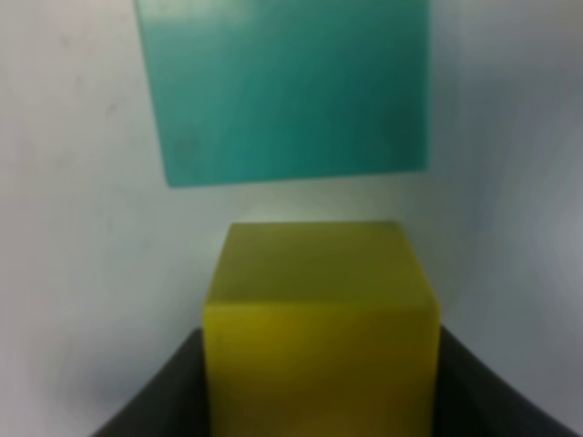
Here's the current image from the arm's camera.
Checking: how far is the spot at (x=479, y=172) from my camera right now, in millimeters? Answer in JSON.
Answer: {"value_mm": 123}
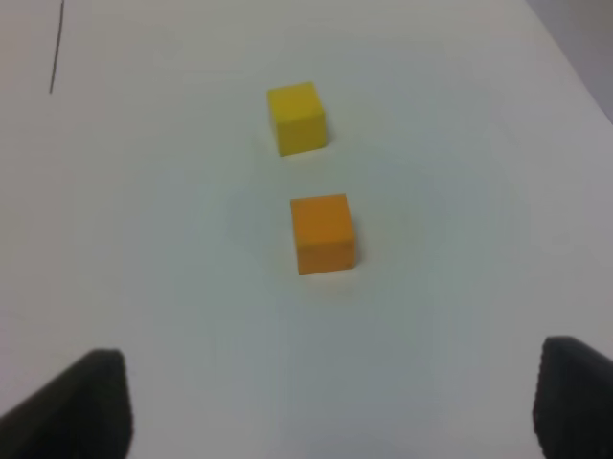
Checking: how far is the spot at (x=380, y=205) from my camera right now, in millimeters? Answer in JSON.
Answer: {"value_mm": 455}
